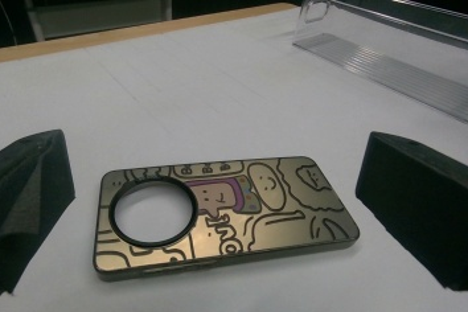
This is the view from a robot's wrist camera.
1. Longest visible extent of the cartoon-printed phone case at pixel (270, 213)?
about 16 cm
